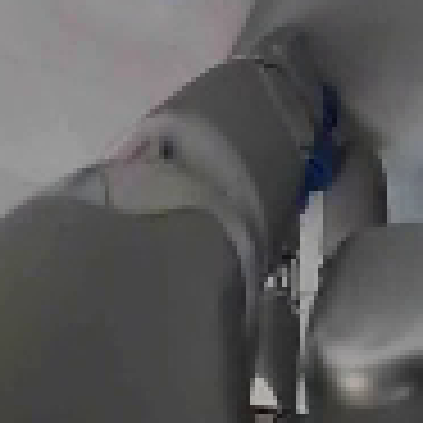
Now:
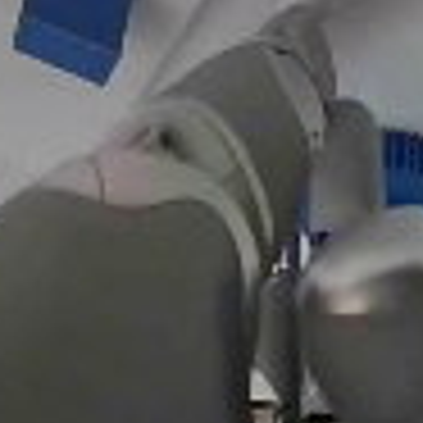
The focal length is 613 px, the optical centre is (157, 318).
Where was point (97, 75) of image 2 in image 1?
out of view
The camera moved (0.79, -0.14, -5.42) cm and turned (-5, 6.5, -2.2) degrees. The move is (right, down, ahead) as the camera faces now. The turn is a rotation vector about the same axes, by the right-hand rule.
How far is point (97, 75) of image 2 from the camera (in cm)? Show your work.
Match in image 1: out of view, so can't triangulate
Depth by eye ≈ 12.4 cm
